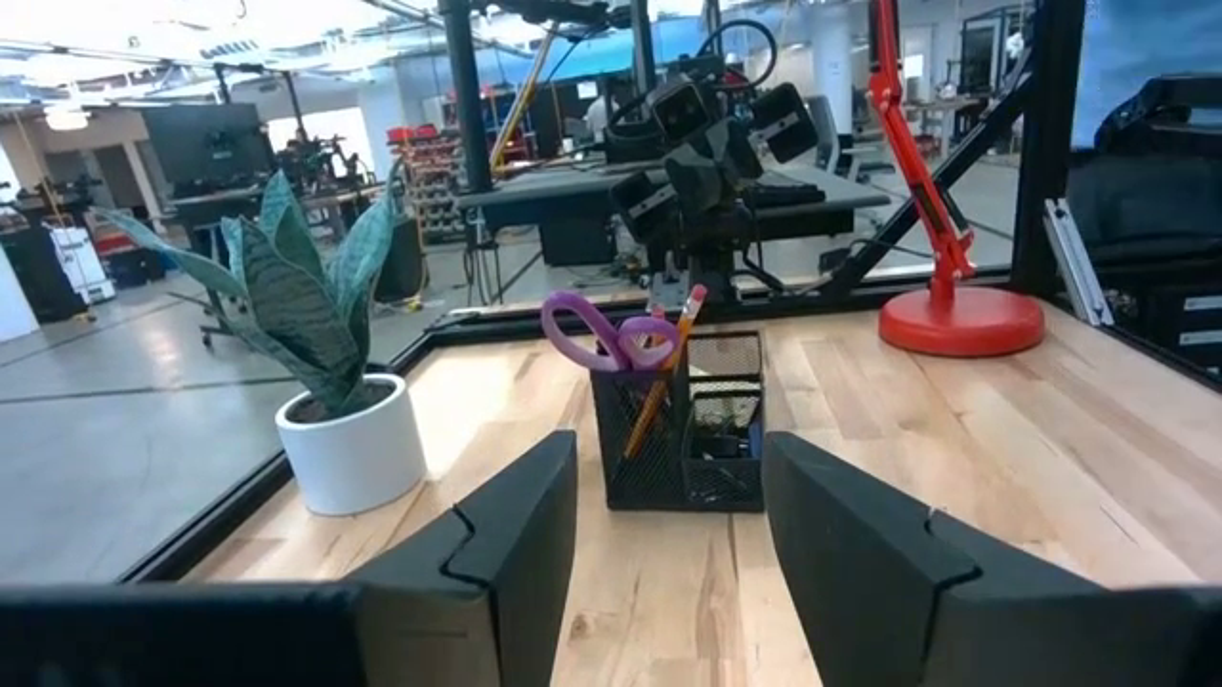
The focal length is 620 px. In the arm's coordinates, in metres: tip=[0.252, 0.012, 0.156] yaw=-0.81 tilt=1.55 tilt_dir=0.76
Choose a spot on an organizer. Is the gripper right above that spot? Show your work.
Organizer: pixel (684, 443)
Going straight down, the gripper lands: below the image
Error right in the image ~ 0.016 m
Error up in the image ~ 0.253 m
Image right, in the arm's axes = (cos(yaw), sin(yaw)) = (cos(-0.81), sin(-0.81)) = (0.689, -0.724)
Image up, in the arm's axes = (-sin(yaw), cos(yaw)) = (0.724, 0.689)
Move = error right * image right + error up * image up = 0.016 * (0.689, -0.724) + 0.253 * (0.724, 0.689) = (0.194, 0.163) m
Goal = tip + move = (0.252, 0.012) + (0.194, 0.163) = (0.446, 0.175) m
Distance to move = sqrt(0.194**2 + 0.163**2) = 0.253 m
Lined up (within 0.02 m)? 0.253 >= 0.02, so no
